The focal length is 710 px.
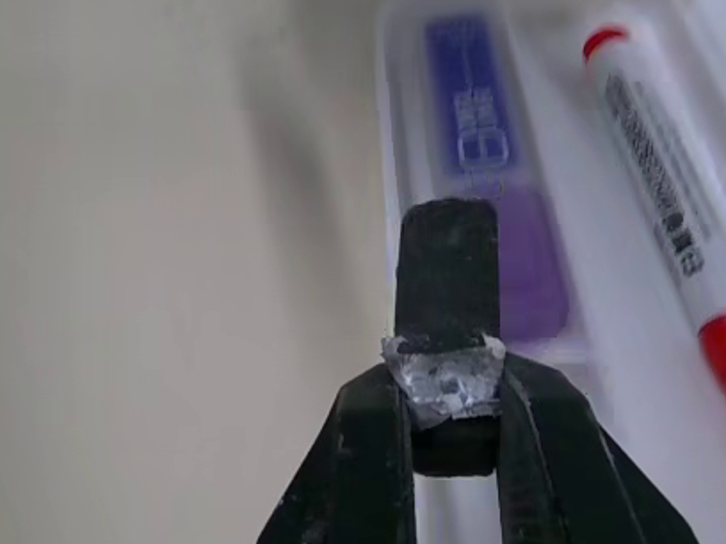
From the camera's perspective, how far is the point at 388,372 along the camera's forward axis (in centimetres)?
9.5

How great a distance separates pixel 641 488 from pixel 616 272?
107mm

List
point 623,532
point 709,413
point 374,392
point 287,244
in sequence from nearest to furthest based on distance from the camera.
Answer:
point 623,532 → point 374,392 → point 709,413 → point 287,244

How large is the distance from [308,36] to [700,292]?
149mm

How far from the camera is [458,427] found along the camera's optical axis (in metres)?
0.088

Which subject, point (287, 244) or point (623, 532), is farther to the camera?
point (287, 244)

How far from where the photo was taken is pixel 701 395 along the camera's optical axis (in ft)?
0.492

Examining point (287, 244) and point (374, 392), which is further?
point (287, 244)

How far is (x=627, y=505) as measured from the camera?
66 mm

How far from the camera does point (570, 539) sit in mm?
62

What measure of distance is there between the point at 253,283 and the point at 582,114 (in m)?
0.104

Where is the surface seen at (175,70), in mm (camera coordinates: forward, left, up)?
(236, 62, 66)

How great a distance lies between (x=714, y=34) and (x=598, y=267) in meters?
0.067

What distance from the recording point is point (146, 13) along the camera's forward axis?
10.16 inches

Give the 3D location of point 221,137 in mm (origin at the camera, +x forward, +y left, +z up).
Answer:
(215, 42, 40)

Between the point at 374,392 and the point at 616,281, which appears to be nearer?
the point at 374,392

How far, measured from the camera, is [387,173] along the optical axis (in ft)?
0.649

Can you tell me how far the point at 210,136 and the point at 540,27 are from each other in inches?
4.28

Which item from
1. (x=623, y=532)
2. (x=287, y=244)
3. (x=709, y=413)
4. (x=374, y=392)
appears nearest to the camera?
(x=623, y=532)

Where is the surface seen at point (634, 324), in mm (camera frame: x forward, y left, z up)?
(161, -64, -12)

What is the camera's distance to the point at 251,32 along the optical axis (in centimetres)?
24.2

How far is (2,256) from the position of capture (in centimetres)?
19.8
